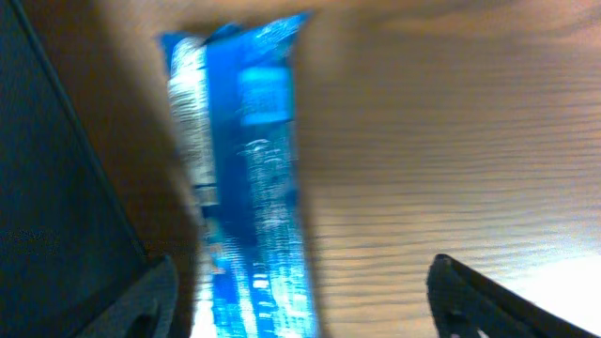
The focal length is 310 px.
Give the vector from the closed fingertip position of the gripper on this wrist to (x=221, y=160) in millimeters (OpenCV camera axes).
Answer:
(-25, -37, 4)

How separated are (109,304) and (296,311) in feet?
0.218

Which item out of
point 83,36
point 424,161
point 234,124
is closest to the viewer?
point 234,124

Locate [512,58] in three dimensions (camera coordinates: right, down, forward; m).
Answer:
(0.110, -0.056, 0.155)

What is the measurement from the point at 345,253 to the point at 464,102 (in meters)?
0.098

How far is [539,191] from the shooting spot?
167 millimetres

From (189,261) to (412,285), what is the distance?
0.116m

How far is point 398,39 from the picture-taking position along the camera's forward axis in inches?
5.71

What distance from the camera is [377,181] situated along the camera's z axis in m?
0.152

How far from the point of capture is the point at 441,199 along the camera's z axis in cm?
15.9

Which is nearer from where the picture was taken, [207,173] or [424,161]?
[207,173]

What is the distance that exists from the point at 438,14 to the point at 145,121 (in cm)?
14.6

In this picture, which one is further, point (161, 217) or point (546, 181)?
point (546, 181)

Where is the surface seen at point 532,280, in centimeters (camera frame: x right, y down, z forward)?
(13.5, 6.5, 17.3)

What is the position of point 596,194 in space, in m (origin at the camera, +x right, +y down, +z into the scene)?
(0.170, 0.015, 0.172)

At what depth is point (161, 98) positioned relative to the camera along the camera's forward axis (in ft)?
0.437

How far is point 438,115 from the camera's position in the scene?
15.3cm

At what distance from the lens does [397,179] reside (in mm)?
154

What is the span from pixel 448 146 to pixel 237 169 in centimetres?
11.2

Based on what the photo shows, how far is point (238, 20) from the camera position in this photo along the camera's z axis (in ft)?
0.439

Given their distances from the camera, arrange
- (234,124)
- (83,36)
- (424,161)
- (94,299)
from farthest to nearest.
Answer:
(424,161) > (83,36) > (234,124) > (94,299)

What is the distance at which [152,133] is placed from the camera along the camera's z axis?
134mm

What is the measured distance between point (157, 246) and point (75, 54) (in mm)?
89

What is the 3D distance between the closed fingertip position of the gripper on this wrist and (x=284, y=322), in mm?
28

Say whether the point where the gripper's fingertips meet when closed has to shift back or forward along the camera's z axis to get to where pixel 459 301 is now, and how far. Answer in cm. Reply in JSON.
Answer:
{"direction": "back", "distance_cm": 2.0}

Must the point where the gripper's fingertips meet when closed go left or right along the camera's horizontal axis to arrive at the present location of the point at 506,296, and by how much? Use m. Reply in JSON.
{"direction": "right", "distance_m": 0.047}
